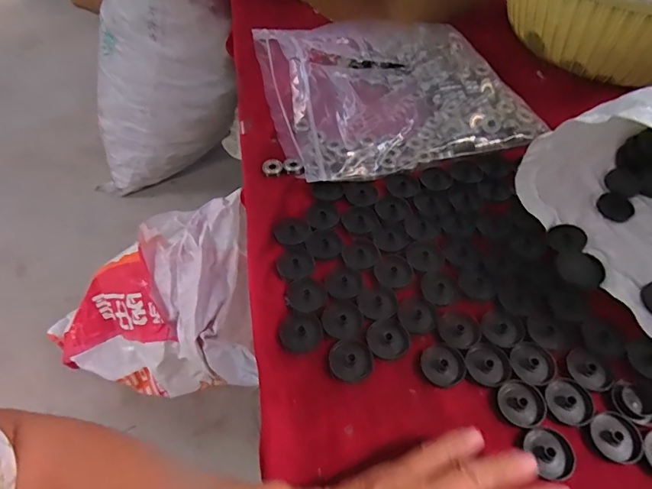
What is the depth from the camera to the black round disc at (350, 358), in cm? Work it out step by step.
Opposite edges: (328, 361), (373, 361)
Physical size parallel to the image plane ≈ 3.4 cm
Size in the image = 373 − 328 = 45 px
Focal length ≈ 440 px
Distance from the camera = focal length × physical size ÷ size in the image = 440 × 3.4 ÷ 45 = 33.2 cm
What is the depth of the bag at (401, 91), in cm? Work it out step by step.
Opposite edges: (282, 149), (547, 125)
Physical size parallel to the image plane ≈ 29.7 cm
Size in the image = √((547 − 282)² + (149 − 125)²) = 266 px
Distance from the camera = focal length × physical size ÷ size in the image = 440 × 29.7 ÷ 266 = 49.1 cm
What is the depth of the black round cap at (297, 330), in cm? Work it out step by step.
Opposite edges: (278, 333), (323, 333)
Physical size parallel to the image plane ≈ 3.6 cm
Size in the image = 323 − 278 = 45 px
Distance from the camera = focal length × physical size ÷ size in the image = 440 × 3.6 ÷ 45 = 35.2 cm
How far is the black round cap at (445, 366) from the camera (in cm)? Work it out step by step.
Opposite edges: (420, 366), (465, 366)
Physical size parallel to the image plane ≈ 3.5 cm
Size in the image = 465 − 420 = 45 px
Distance from the camera = focal length × physical size ÷ size in the image = 440 × 3.5 ÷ 45 = 34.2 cm
